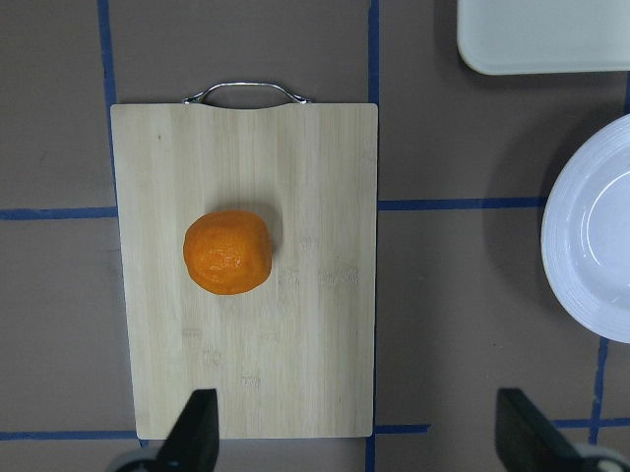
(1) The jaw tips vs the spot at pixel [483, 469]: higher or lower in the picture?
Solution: The jaw tips are higher in the picture.
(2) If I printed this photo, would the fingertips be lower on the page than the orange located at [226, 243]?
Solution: Yes.
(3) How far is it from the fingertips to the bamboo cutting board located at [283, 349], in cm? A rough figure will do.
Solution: I estimate 30 cm.
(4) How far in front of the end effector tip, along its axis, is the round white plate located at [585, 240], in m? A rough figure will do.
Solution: 0.28 m.
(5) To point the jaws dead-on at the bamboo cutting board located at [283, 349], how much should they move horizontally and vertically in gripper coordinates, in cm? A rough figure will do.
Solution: It's 5 cm left and 8 cm down in the gripper's frame.
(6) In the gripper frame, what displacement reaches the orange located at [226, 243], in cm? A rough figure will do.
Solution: The fingertips will meet the orange located at [226, 243] after a gripper-frame move of 8 cm left, 3 cm up and 21 cm forward.
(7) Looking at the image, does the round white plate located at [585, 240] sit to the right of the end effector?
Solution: Yes.
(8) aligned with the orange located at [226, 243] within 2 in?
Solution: No.
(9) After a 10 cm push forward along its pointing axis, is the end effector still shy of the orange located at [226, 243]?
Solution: Yes.
